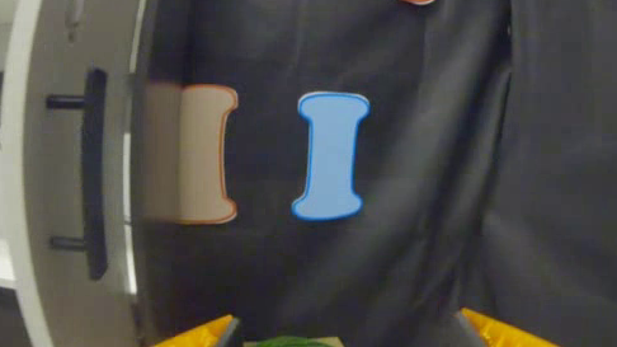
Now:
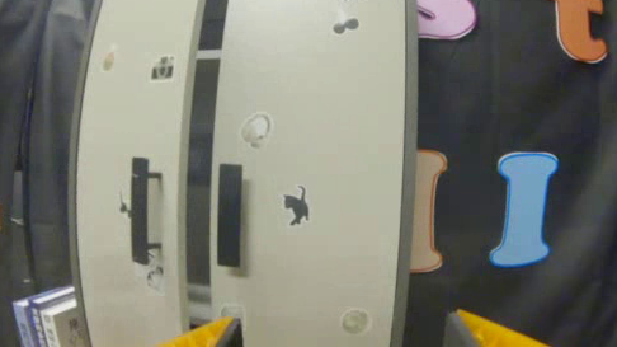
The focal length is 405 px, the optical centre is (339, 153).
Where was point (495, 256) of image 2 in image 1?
[298, 207]
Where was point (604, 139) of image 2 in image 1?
[427, 85]
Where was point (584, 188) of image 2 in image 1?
[402, 136]
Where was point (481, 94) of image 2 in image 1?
[282, 30]
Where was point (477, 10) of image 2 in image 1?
out of view
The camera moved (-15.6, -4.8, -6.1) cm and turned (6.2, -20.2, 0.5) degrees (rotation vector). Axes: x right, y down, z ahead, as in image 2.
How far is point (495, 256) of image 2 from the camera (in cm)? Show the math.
Same point in image 1: (298, 207)
Lens distortion: too large to triangulate
Depth by eye ≈ 87.1 cm
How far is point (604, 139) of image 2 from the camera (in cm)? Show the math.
Same point in image 1: (427, 85)
Lens distortion: too large to triangulate
Depth by eye ≈ 86.6 cm
